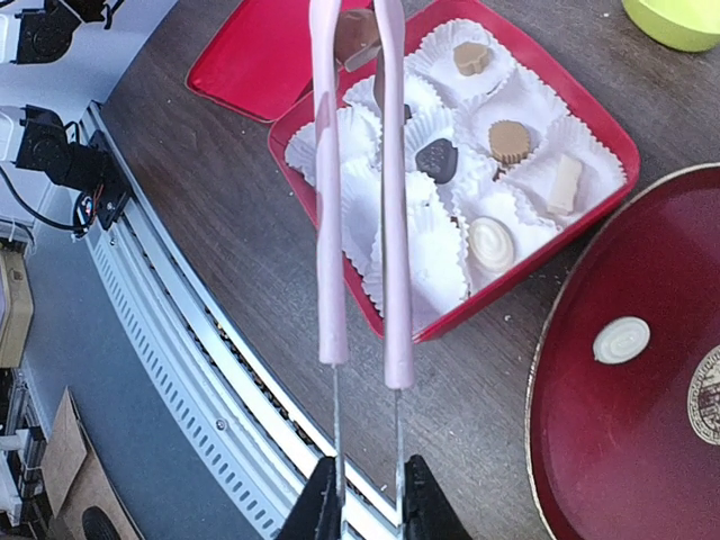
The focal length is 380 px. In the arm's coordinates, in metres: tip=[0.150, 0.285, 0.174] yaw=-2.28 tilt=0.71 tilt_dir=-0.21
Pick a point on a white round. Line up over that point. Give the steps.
White round: at (491, 239)
Where the gripper would land: (465, 390)
Gap right in the picture ≈ 0.024 m
Gap up in the picture ≈ 0.096 m
Picture right, in the arm's axes = (cos(yaw), sin(yaw)) = (cos(-2.28), sin(-2.28)) = (-0.651, -0.759)
Picture up, in the arm's axes = (-sin(yaw), cos(yaw)) = (0.759, -0.651)
Move = gap right × picture right + gap up × picture up = 0.024 × (-0.651, -0.759) + 0.096 × (0.759, -0.651) = (0.057, -0.081) m
New position = tip + move = (0.150, 0.285) + (0.057, -0.081) = (0.207, 0.204) m
Distance to move = √(0.057² + (-0.081)²) = 0.099 m
Lined up already (within 0.02 m)? 0.099 ≥ 0.02, so no
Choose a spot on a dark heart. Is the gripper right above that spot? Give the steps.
Dark heart: at (437, 160)
Where the gripper would land: (465, 390)
Gap right in the picture ≈ -0.005 m
Gap up in the picture ≈ 0.154 m
Picture right, in the arm's axes = (cos(yaw), sin(yaw)) = (cos(-2.28), sin(-2.28)) = (-0.651, -0.759)
Picture up, in the arm's axes = (-sin(yaw), cos(yaw)) = (0.759, -0.651)
Move = gap right × picture right + gap up × picture up = -0.005 × (-0.651, -0.759) + 0.154 × (0.759, -0.651) = (0.120, -0.096) m
New position = tip + move = (0.150, 0.285) + (0.120, -0.096) = (0.270, 0.189) m
Distance to move = √(0.120² + (-0.096)²) = 0.154 m
Lined up (within 0.02 m)? 0.154 ≥ 0.02, so no
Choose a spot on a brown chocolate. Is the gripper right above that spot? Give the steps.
Brown chocolate: at (359, 36)
Where the gripper would land: (465, 390)
Gap right in the picture ≈ 0.008 m, ignoring height (the point only appears left of the landing spot because of the viewpoint)
Gap up in the picture ≈ 0.116 m
Picture right, in the arm's axes = (cos(yaw), sin(yaw)) = (cos(-2.28), sin(-2.28)) = (-0.651, -0.759)
Picture up, in the arm's axes = (-sin(yaw), cos(yaw)) = (0.759, -0.651)
Move = gap right × picture right + gap up × picture up = 0.008 × (-0.651, -0.759) + 0.116 × (0.759, -0.651) = (0.083, -0.082) m
New position = tip + move = (0.150, 0.285) + (0.083, -0.082) = (0.233, 0.203) m
Distance to move = √(0.083² + (-0.082)²) = 0.117 m
Lined up (within 0.02 m)? 0.117 ≥ 0.02, so no
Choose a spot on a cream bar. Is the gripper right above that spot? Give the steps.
Cream bar: at (563, 186)
Where the gripper would land: (465, 390)
Gap right in the picture ≈ 0.075 m
Gap up in the picture ≈ 0.124 m
Picture right, in the arm's axes = (cos(yaw), sin(yaw)) = (cos(-2.28), sin(-2.28)) = (-0.651, -0.759)
Picture up, in the arm's axes = (-sin(yaw), cos(yaw)) = (0.759, -0.651)
Move = gap right × picture right + gap up × picture up = 0.075 × (-0.651, -0.759) + 0.124 × (0.759, -0.651) = (0.045, -0.138) m
New position = tip + move = (0.150, 0.285) + (0.045, -0.138) = (0.195, 0.147) m
Distance to move = √(0.045² + (-0.138)²) = 0.145 m
Lined up (within 0.02 m)? 0.145 ≥ 0.02, so no
